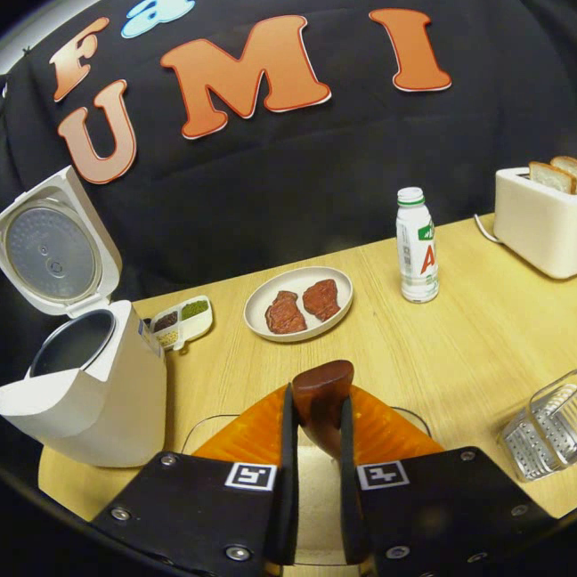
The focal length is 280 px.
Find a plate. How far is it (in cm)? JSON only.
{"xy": [297, 280], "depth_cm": 58.4}
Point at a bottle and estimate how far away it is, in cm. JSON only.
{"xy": [416, 226], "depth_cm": 37.6}
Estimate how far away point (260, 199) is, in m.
0.660
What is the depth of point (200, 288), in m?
0.718
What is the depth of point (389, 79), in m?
0.520
